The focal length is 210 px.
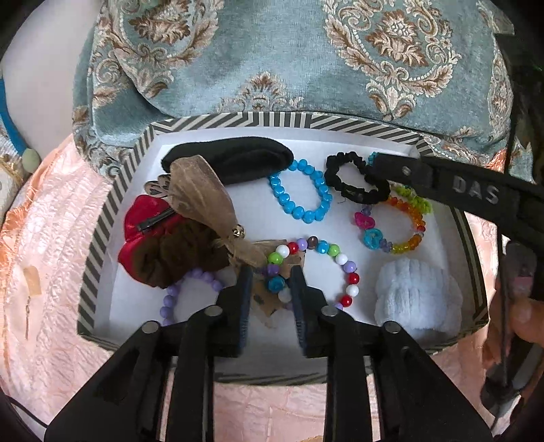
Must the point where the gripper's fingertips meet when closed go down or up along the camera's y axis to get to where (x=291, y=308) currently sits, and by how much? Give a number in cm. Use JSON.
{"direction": "down", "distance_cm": 2.3}

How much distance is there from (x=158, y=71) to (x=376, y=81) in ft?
0.91

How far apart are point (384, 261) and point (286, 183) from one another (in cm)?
11.0

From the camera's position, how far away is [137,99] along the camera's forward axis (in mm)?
203

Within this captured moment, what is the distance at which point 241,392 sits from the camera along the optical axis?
105 mm

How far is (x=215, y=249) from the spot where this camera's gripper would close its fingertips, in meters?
0.04

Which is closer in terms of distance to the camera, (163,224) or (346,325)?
(346,325)

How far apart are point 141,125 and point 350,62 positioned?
27.9 centimetres

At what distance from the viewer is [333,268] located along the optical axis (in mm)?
151

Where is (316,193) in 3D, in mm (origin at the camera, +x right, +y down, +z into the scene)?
(42, -26, 184)

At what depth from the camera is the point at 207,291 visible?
141mm

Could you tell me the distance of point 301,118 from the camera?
19.9 cm

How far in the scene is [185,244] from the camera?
4.70 inches

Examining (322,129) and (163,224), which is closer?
(163,224)

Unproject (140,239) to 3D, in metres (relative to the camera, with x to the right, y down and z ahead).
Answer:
(-0.098, 0.012, 0.138)

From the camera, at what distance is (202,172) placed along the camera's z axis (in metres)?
0.12

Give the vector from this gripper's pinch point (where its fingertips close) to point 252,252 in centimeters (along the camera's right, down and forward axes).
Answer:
(-1.0, -1.6, 0.0)

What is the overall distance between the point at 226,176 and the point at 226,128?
0.08 meters

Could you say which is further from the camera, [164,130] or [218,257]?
[164,130]

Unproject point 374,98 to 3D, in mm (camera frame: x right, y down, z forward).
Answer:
(131, -155, 205)

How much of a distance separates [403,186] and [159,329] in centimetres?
23.3

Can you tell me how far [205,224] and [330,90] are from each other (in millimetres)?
209

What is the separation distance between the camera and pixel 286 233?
0.541ft

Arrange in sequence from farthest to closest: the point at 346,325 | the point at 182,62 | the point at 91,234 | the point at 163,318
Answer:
the point at 182,62
the point at 91,234
the point at 163,318
the point at 346,325

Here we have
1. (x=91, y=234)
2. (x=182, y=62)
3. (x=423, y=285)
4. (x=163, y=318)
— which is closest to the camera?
(x=423, y=285)

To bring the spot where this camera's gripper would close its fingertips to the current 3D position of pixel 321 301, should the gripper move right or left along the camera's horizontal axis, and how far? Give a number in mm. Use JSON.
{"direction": "right", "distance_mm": 23}

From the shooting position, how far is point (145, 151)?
0.619ft
